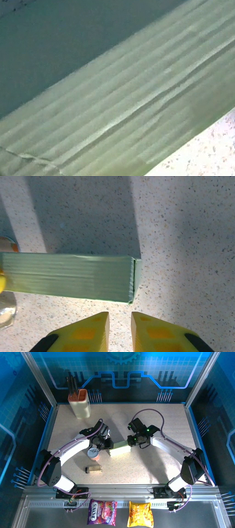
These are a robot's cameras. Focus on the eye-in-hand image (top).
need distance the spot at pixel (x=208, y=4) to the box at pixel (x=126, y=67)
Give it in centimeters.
around 3.4 cm
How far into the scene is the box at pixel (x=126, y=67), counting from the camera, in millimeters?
around 102 mm
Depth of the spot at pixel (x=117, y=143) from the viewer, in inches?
around 4.1 in
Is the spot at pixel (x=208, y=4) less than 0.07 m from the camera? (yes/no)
no
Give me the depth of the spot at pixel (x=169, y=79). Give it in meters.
around 0.110 m
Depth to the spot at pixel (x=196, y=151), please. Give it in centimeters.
around 30.0 cm
